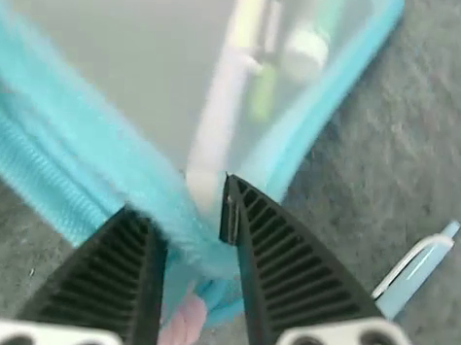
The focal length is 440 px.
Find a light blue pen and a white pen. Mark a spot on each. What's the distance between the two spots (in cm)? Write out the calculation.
Light blue pen: at (413, 264), depth ~ 22.1 cm
White pen: at (235, 77), depth ~ 20.4 cm
Difference in the image plane ~ 12.9 cm
Depth difference = 22.1 - 20.4 = 1.7 cm
Distance = sqrt(difference in the image plane**2 + depth difference**2) = sqrt(12.9**2 + 1.7**2) = 13.0 cm
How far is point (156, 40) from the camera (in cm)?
19.5
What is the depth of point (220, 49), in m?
0.204
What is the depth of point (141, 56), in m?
0.193
